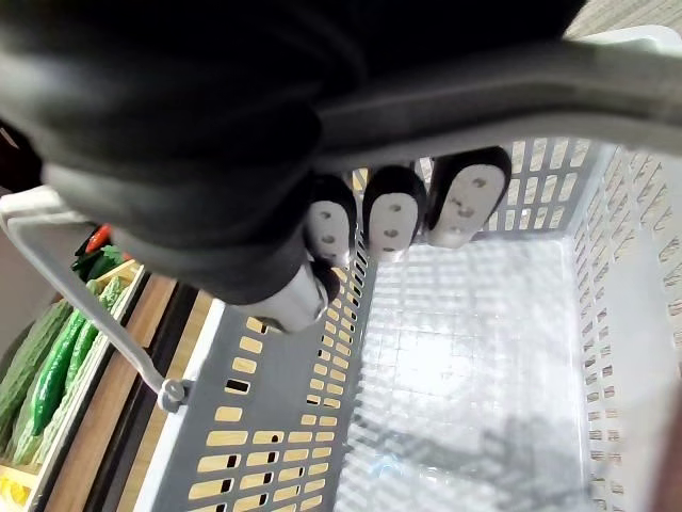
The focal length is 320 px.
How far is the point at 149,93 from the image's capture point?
0.136 feet

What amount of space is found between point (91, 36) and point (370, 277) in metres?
0.334

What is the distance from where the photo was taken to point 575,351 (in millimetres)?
267

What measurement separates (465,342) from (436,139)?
0.920 feet

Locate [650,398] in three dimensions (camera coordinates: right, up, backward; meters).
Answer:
(0.154, -0.063, -0.153)

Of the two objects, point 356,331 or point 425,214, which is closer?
point 425,214

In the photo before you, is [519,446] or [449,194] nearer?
[449,194]

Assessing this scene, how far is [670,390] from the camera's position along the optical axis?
13.4 cm

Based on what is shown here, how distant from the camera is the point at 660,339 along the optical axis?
14.9 centimetres

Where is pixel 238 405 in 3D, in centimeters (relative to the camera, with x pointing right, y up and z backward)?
(-5.5, -8.0, -18.9)

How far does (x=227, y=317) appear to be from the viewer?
179 millimetres

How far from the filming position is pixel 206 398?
168 millimetres

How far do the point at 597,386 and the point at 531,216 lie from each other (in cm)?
14.9

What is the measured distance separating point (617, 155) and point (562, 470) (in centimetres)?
23.0

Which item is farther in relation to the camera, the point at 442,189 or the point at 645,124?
the point at 442,189

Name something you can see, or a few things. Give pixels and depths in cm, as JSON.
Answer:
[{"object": "grey handle", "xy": [501, 101], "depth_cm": 5.6}]

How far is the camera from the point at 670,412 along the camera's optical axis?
0.133m

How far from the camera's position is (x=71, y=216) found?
97mm
